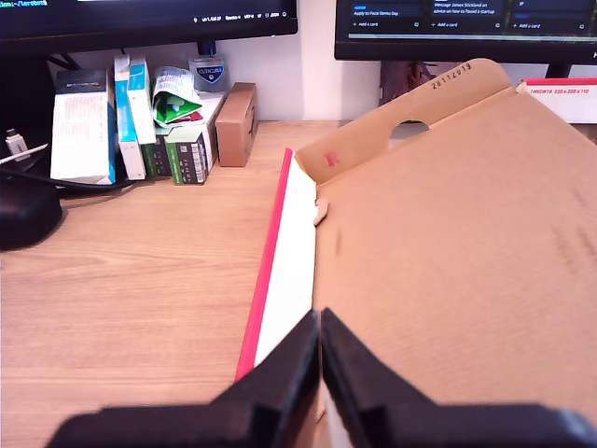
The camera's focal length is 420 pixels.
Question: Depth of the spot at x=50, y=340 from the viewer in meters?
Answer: 0.292

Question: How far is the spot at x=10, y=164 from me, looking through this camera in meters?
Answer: 0.459

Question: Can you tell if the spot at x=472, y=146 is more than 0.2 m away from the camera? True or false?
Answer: true

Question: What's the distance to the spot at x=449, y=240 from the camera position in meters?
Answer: 0.282

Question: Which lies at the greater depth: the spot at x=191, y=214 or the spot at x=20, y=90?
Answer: spot at x=20, y=90

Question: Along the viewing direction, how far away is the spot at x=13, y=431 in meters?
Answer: 0.238

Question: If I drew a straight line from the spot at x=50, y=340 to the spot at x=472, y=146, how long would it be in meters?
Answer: 0.345

